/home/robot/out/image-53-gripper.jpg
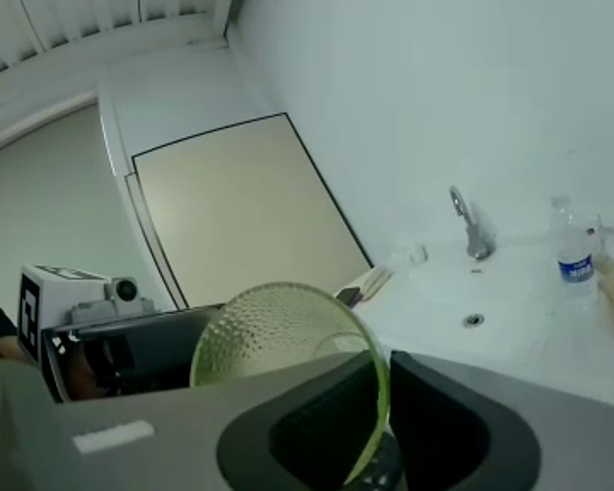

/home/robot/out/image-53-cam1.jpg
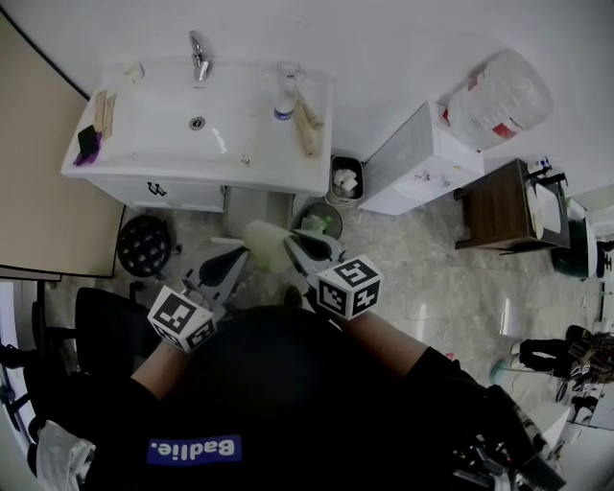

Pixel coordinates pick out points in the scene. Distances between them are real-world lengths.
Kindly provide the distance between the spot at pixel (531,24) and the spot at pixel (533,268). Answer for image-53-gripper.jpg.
25.0 inches
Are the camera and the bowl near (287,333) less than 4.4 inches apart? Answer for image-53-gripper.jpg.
no
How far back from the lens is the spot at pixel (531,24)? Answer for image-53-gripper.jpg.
12.6 inches
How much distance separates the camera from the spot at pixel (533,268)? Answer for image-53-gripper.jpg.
19.9 inches
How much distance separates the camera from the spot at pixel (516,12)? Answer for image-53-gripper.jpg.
13.2 inches
